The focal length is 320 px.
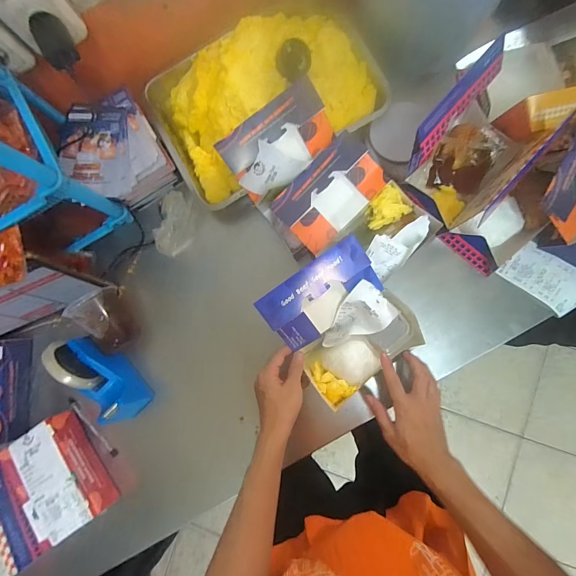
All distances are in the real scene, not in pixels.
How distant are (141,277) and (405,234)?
0.480 m

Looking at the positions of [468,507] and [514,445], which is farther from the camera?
[514,445]

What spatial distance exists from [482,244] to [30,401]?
0.834m

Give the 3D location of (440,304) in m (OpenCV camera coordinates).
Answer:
(0.259, 0.028, 0.527)

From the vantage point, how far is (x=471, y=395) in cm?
121.0

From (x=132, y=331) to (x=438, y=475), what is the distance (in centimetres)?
53.5

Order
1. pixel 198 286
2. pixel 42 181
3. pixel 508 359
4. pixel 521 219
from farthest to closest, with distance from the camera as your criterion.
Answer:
1. pixel 508 359
2. pixel 198 286
3. pixel 521 219
4. pixel 42 181

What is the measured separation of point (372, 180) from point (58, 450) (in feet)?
2.173

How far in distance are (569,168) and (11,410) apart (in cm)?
94.9

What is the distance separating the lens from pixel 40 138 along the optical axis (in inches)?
18.00

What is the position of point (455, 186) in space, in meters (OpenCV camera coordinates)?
(0.268, -0.162, 0.497)

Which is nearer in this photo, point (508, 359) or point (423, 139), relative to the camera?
point (423, 139)

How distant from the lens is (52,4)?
449 millimetres

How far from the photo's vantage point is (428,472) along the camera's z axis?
1.320 ft

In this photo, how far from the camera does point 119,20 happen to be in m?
0.568

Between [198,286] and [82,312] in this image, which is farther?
[198,286]

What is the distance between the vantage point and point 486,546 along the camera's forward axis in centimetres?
34.7

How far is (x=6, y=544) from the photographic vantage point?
1.713ft

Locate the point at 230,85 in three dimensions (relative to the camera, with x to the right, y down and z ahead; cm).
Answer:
(-9.6, -34.3, 55.7)

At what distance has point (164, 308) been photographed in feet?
2.031

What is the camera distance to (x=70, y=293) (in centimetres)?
58.3

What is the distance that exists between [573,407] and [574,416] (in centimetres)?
3.8

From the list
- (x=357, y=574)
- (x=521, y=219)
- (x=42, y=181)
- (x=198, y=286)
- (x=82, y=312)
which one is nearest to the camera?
(x=357, y=574)
